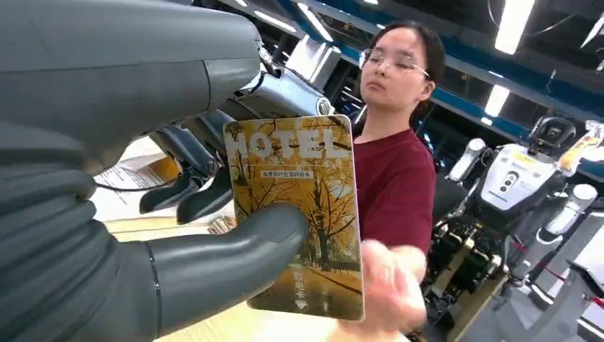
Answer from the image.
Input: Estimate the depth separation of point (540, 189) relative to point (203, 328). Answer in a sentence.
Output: I'd say 1.44m.
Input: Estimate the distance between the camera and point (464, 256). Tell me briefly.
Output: 1.99m from the camera.
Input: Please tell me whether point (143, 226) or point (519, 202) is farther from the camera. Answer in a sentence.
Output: It would be point (519, 202).
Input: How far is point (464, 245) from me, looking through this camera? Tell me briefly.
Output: Around 1.99m.
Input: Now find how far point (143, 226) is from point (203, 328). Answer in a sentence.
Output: I'd say 0.15m.
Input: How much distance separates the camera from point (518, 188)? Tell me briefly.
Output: About 1.78m from the camera.
